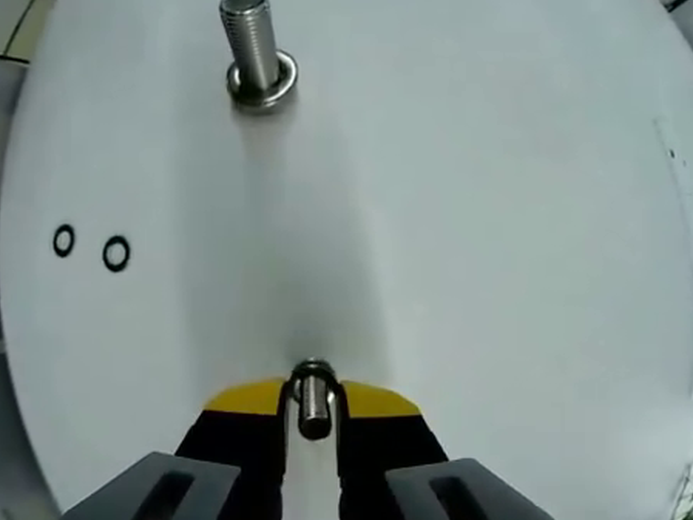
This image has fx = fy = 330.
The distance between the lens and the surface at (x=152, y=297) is 13.6 cm.
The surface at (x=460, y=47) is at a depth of 17.1 cm.
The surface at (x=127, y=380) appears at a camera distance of 12.9 cm.
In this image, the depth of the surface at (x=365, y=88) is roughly 15.9 cm.
